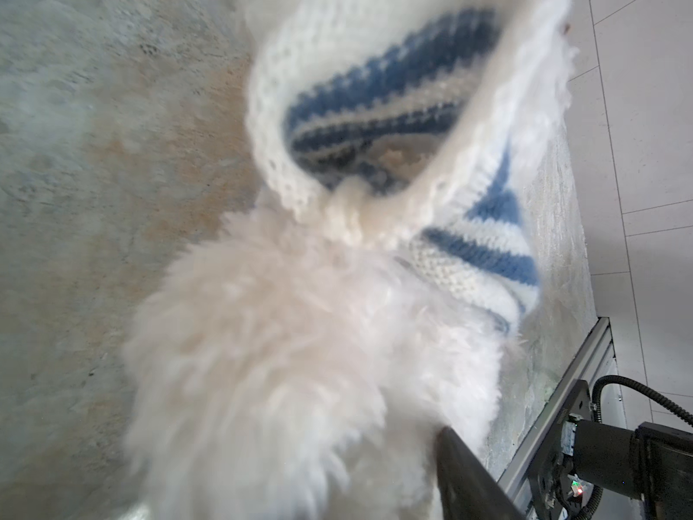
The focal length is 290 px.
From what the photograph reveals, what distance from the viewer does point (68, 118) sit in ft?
0.363

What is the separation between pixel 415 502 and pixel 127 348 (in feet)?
0.356

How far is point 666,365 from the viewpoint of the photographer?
48.4cm

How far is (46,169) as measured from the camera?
105 millimetres

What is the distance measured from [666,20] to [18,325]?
0.749m

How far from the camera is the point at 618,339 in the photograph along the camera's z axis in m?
0.530

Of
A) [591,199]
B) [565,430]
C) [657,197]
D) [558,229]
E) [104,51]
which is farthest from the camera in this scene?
[591,199]

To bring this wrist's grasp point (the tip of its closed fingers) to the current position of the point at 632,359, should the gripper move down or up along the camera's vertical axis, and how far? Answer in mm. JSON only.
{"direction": "down", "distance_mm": 121}

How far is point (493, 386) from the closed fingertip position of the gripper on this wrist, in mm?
53

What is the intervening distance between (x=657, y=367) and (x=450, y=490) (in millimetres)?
701

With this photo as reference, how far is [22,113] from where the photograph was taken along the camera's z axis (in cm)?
10.4

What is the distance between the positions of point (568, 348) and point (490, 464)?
25.0 centimetres

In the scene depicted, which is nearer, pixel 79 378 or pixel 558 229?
pixel 79 378

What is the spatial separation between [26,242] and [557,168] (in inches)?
22.18

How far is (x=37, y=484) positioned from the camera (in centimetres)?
9.3

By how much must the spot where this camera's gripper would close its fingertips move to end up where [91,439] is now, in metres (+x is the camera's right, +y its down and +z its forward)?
(-0.092, 0.002, 0.010)

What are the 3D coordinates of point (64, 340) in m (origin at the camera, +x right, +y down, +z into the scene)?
(-0.096, 0.026, 0.101)

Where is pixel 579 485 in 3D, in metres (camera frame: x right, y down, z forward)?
(0.295, 0.266, 0.338)

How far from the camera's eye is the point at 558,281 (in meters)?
0.395

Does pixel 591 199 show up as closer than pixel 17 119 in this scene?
No

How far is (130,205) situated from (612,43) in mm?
699

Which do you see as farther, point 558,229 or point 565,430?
point 558,229

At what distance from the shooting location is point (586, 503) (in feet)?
1.138

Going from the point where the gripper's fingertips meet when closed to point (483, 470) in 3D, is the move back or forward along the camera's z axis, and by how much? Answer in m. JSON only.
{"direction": "back", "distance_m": 0.024}

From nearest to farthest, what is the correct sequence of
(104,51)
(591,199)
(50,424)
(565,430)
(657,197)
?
(50,424) → (104,51) → (565,430) → (657,197) → (591,199)

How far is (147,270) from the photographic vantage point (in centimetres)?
11.8

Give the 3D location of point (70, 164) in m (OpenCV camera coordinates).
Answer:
(-0.097, -0.032, 0.109)
